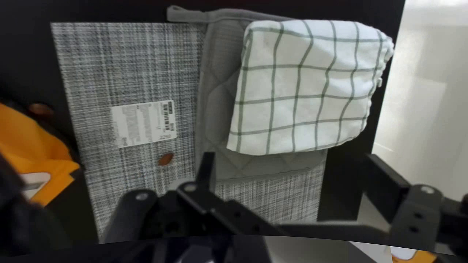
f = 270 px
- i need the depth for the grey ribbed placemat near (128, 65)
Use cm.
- 24.7 cm
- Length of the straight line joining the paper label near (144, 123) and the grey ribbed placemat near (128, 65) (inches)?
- 2.3 in
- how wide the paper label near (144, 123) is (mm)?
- 43 mm
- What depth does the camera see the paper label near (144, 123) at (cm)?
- 27.2 cm
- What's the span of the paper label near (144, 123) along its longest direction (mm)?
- 60 mm
